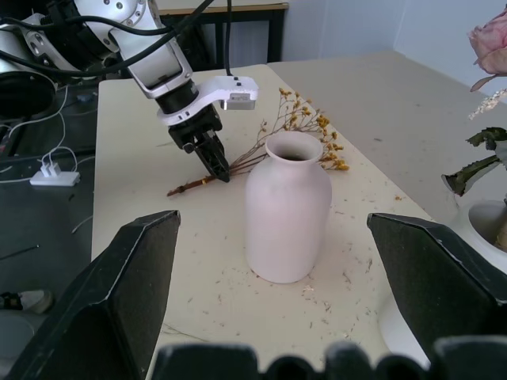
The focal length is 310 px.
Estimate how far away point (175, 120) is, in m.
0.347
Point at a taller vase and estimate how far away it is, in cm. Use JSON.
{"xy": [287, 186], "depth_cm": 24.1}
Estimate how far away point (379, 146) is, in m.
0.508
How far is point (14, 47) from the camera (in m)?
0.286
